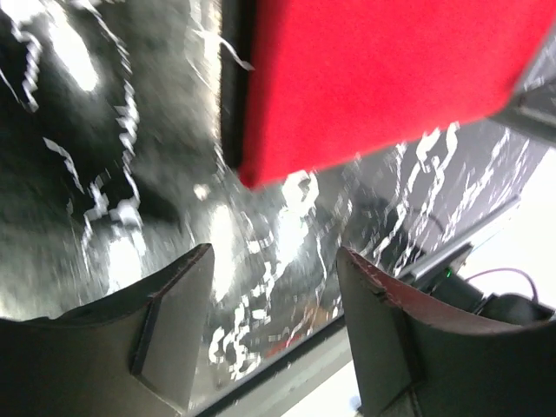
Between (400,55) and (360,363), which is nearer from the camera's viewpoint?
(360,363)

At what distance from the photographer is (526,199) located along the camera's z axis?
65.9 centimetres

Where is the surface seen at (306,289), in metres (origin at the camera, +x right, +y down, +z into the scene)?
(0.021, 0.061, 0.266)

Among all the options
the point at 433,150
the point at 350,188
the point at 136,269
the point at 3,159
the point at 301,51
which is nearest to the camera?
the point at 3,159

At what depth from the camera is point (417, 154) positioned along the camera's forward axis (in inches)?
10.12

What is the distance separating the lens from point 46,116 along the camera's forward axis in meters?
0.095

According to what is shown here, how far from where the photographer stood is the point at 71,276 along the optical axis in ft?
0.423

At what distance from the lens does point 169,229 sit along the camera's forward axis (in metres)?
0.147

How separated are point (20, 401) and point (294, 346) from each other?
296mm

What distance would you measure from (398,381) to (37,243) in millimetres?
119

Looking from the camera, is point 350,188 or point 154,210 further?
point 350,188

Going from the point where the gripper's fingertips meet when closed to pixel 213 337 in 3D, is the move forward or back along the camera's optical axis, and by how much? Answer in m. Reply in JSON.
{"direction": "forward", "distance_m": 0.070}

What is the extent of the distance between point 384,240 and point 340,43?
21.8 cm

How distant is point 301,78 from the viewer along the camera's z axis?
0.129 metres

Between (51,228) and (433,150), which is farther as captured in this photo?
(433,150)

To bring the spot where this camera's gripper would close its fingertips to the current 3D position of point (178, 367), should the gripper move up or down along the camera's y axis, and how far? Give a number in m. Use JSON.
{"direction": "down", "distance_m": 0.028}

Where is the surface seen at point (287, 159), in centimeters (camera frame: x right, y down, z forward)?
(0.3, -2.3, 15.1)

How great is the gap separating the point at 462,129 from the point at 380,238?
0.116 meters

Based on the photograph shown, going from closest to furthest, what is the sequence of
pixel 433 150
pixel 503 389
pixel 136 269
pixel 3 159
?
pixel 503 389 < pixel 3 159 < pixel 136 269 < pixel 433 150

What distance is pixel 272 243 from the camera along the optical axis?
202mm

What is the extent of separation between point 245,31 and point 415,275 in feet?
1.395

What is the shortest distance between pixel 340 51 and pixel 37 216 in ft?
0.406

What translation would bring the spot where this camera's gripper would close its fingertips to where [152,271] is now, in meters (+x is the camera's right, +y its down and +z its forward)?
(-0.056, 0.008, 0.004)

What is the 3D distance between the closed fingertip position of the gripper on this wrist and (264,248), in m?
0.050

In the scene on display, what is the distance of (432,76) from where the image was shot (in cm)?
18.1

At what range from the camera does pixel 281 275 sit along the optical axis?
0.229 m

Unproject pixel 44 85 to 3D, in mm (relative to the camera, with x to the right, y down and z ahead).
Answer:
(-64, -34, 91)
